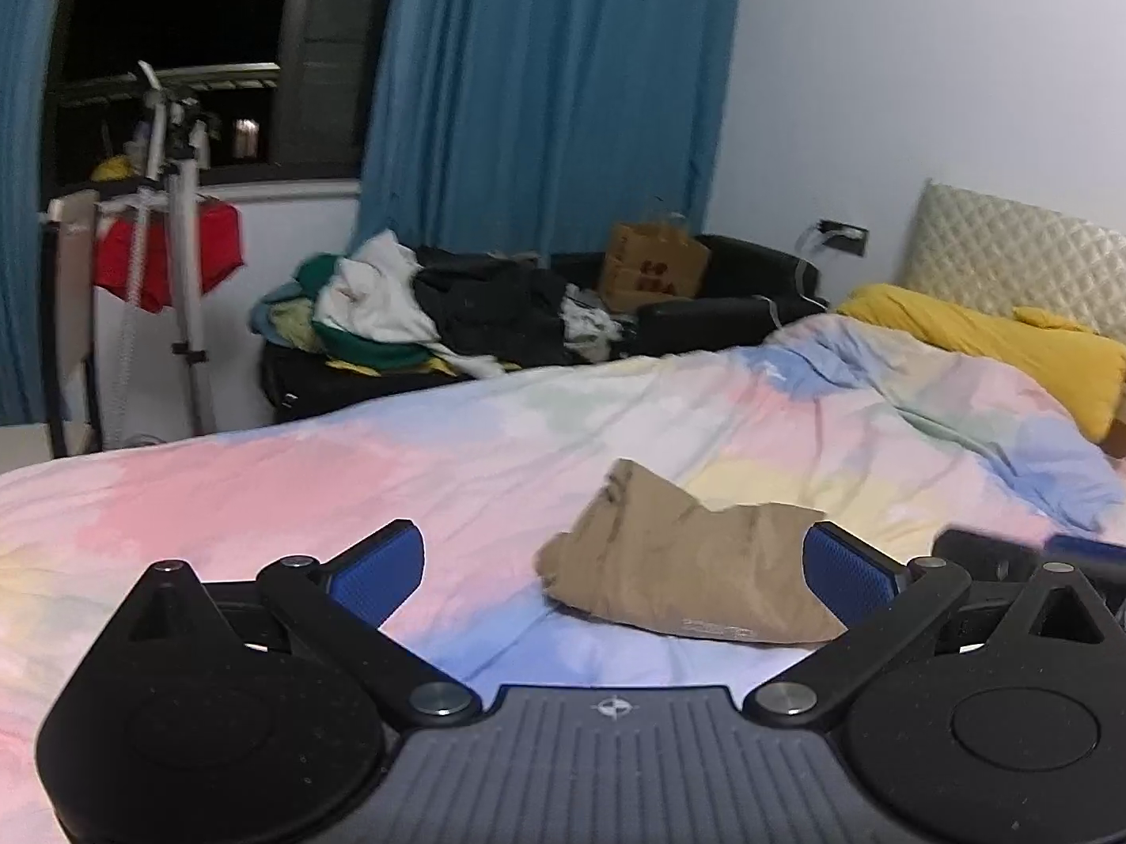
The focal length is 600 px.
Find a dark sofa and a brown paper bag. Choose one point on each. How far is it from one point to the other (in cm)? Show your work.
Dark sofa: pixel (729, 301), depth ≈ 162.1 cm
Brown paper bag: pixel (653, 266), depth ≈ 197.7 cm
Gap in the image plane ≈ 25.5 cm
Depth gap = 197.7 - 162.1 = 35.6 cm
Total distance = sqrt(gap in the image plane^2 + depth gap^2) = sqrt(25.5^2 + 35.6^2) = 43.8 cm
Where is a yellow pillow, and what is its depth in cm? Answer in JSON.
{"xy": [998, 341], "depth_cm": 115.6}
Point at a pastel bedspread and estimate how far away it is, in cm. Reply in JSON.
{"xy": [468, 459], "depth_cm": 70.6}
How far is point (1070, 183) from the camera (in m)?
1.177
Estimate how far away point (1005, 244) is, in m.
1.291
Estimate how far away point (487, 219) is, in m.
1.836
